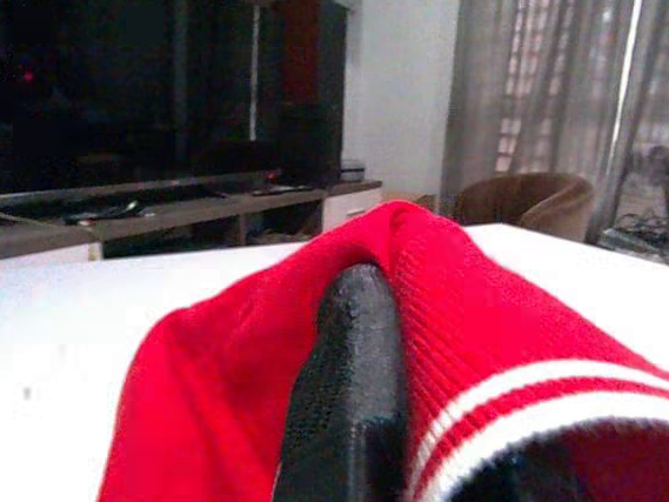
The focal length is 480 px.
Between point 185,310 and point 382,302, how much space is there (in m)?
0.08

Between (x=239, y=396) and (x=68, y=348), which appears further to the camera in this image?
(x=68, y=348)

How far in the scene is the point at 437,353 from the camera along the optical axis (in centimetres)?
6.2

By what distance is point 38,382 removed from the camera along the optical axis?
348 millimetres

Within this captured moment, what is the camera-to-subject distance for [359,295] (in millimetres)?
73

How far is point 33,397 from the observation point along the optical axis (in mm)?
327

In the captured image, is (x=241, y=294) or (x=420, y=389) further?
(x=241, y=294)

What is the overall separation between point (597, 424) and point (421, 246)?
3.8cm

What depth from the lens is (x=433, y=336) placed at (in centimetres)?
6.4

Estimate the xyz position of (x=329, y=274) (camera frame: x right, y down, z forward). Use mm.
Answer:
(-1, 5, 91)

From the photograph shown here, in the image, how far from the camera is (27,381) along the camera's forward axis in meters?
0.35

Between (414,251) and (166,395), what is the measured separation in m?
0.07

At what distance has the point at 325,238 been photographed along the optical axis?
0.10 metres

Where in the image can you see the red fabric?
(494, 310)

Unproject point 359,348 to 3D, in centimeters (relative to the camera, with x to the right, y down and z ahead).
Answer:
(0.3, 1.3, 6.3)

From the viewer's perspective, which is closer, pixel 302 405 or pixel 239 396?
pixel 302 405

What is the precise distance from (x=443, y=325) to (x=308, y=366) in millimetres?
20

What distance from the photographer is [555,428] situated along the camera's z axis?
0.06 meters
